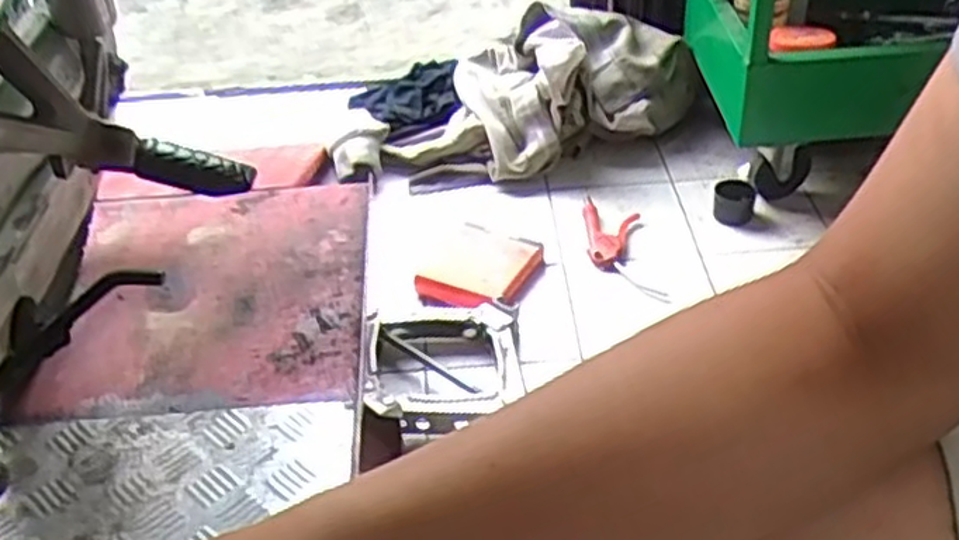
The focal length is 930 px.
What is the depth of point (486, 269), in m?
1.31
